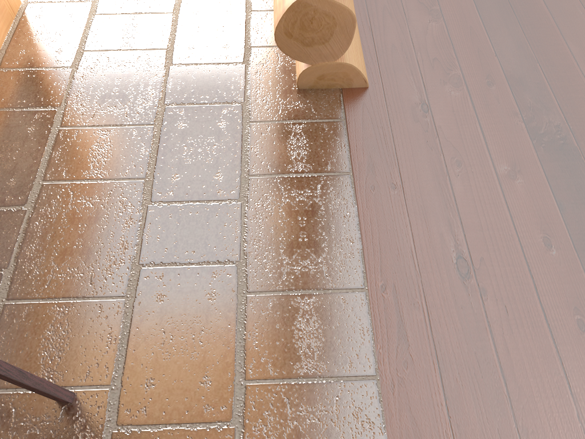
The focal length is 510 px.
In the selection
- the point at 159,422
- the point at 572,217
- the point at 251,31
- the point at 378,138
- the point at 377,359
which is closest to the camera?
the point at 159,422

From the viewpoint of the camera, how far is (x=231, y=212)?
1.93 metres

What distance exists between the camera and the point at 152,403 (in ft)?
5.01

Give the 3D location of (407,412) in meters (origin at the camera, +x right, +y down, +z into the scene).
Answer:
(0.34, 0.58, 1.51)

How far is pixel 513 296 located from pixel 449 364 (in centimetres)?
35

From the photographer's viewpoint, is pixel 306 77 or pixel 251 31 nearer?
pixel 306 77

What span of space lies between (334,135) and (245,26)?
2.87 ft

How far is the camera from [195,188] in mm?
1993

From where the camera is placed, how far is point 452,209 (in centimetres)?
193

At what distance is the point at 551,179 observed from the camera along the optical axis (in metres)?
2.01

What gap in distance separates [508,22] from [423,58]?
1.85 ft

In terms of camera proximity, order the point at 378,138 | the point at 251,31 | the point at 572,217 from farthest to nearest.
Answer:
the point at 251,31, the point at 378,138, the point at 572,217

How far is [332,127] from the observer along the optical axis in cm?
218

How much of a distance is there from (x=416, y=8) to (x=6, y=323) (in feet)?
7.79

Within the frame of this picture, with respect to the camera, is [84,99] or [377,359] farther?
[84,99]

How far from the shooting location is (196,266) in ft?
5.88

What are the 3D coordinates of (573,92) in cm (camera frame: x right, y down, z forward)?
(127, -57, 230)

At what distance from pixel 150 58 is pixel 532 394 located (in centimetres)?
213

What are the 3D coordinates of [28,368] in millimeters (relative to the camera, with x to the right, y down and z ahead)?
(-827, 467, 1590)

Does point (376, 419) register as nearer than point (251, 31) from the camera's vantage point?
Yes

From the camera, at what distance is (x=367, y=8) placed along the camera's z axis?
105 inches

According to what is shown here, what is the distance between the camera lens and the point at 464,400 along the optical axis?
1.53 metres

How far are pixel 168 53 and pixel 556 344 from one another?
2.07 meters
